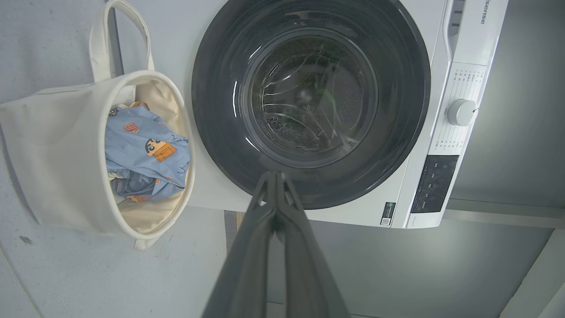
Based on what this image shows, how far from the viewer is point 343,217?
1.770 ft

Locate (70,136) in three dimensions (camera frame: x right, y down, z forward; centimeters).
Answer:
(-29.1, -2.7, 28.5)

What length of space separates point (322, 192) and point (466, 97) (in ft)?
1.189

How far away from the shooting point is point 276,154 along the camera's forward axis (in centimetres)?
51.8

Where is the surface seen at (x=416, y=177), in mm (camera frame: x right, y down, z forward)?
(316, 51, 501)

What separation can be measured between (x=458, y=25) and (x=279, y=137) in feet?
1.388

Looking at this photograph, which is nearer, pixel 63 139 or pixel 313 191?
pixel 63 139

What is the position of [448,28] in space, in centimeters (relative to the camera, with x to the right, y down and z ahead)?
(32.1, -24.7, 39.8)

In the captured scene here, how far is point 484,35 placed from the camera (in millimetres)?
400

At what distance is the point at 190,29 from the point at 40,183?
376mm

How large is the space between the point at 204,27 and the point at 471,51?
21.35 inches

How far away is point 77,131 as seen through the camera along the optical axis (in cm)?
28.2

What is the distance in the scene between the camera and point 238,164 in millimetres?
496

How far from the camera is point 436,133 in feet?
1.526

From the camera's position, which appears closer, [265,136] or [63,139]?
[63,139]

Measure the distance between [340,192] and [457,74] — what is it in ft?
1.120

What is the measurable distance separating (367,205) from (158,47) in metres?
0.600

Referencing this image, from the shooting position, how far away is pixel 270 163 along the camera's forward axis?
517 mm

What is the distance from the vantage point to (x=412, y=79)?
40.5 cm

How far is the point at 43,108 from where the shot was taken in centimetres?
28.8
